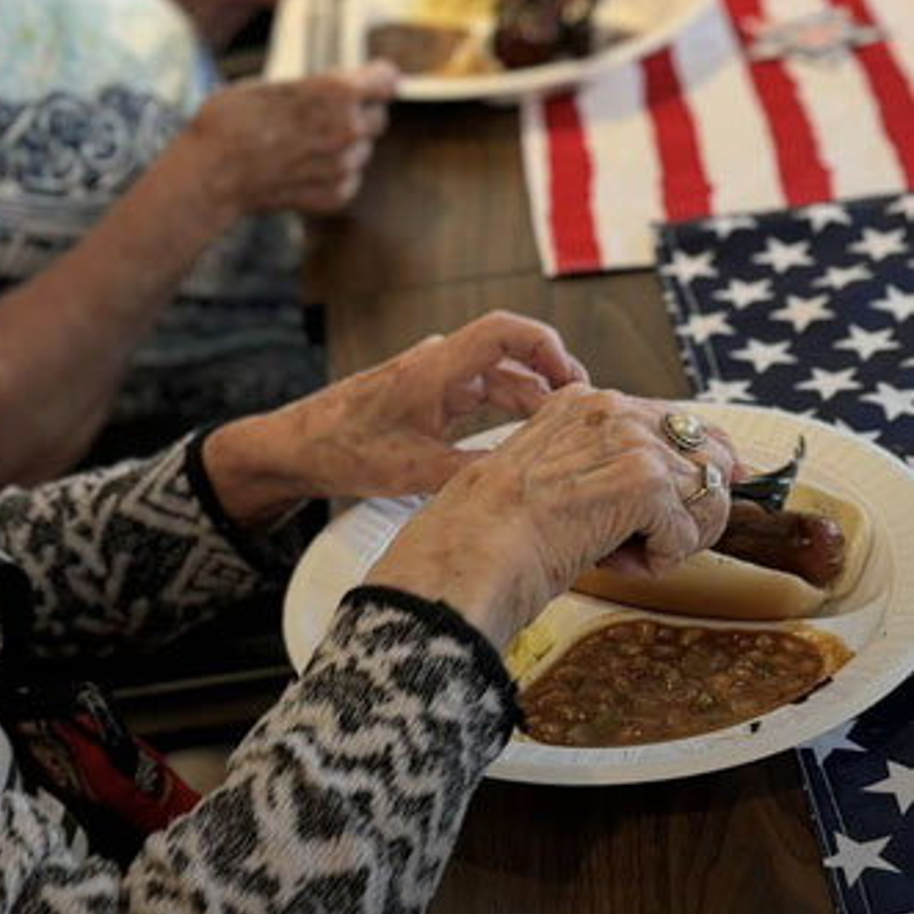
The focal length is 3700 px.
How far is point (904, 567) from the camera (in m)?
1.585
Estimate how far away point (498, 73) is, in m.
2.097
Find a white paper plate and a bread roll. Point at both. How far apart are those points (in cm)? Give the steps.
White paper plate: at (622, 6), depth ≈ 214.4 cm
Bread roll: at (744, 578), depth ≈ 159.2 cm
Offset in the image plane ≈ 28.4 cm
Depth offset = 214.4 - 159.2 = 55.2 cm
Distance = √(offset in the image plane² + depth offset²) = √(28.4² + 55.2²) = 62.1 cm
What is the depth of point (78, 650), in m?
1.817
